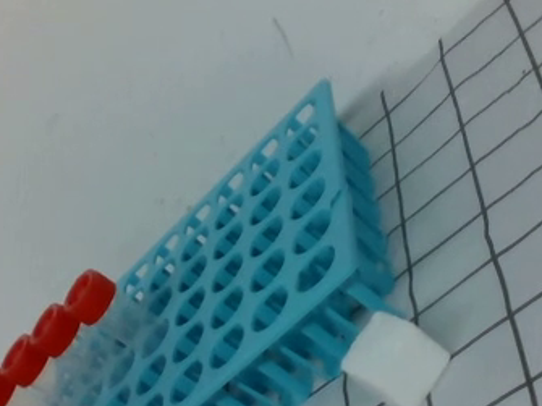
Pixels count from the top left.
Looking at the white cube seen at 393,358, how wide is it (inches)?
About 1.4 in.
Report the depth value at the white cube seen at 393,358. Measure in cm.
About 39.9 cm.
